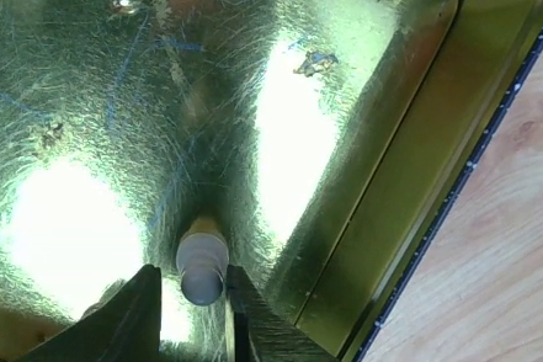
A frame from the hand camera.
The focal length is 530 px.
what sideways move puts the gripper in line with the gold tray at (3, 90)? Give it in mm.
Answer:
Left by 57mm
